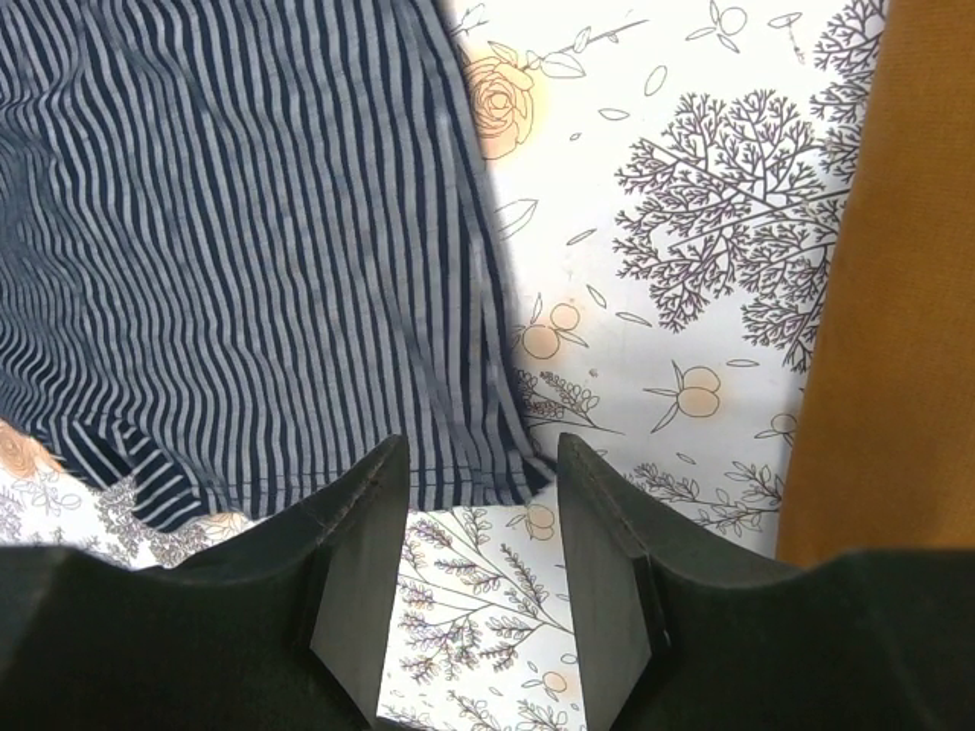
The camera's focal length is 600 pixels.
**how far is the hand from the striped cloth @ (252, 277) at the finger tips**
11.9 centimetres

